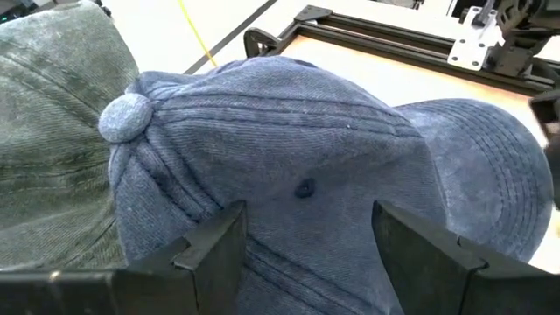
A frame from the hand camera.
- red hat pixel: not in the image
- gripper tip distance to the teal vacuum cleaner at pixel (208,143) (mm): can't see any teal vacuum cleaner
- blue hat pixel: (297,175)
